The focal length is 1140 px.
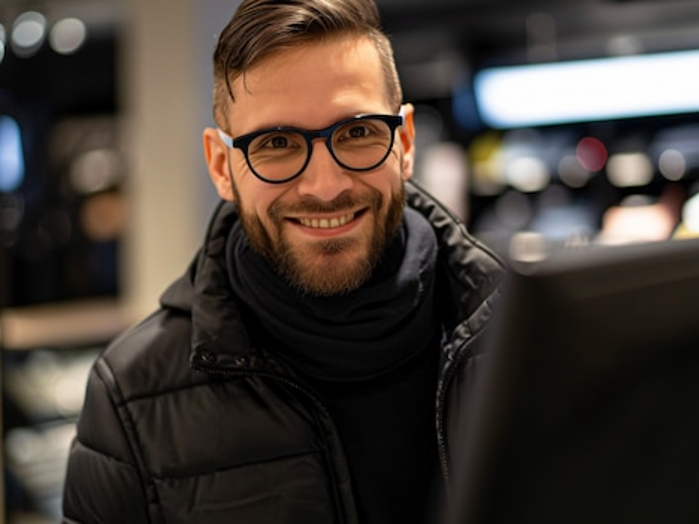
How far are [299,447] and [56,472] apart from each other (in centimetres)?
376

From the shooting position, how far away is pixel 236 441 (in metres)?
1.52

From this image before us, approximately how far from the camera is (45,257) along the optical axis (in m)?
9.77

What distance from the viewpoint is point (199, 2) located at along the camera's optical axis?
6.05m

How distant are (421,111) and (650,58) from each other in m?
3.42

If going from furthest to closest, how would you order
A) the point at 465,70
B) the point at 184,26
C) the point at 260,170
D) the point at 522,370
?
the point at 465,70 > the point at 184,26 > the point at 260,170 > the point at 522,370

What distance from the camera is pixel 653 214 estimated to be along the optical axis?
21.8ft

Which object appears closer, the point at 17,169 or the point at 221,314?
the point at 221,314

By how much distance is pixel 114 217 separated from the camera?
9.13m

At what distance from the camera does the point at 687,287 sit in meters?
0.78

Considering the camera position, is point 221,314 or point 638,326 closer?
point 638,326

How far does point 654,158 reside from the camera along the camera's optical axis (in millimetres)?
8370

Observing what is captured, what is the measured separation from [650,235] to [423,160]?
3.12m

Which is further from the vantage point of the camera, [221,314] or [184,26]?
[184,26]

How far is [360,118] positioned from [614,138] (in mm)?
7570

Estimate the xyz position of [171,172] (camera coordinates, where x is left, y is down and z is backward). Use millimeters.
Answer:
(964, -484, -6107)

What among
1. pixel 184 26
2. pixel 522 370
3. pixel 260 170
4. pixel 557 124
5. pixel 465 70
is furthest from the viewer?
pixel 465 70

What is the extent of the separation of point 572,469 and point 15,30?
8.85 metres

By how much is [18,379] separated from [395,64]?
3706 mm

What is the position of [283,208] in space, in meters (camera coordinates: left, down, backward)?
(0.09, -0.07, -1.47)

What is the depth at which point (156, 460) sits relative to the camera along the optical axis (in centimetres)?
153

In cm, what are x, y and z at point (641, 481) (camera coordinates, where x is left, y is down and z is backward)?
(-21, 16, -83)

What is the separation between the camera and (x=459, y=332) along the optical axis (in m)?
1.52
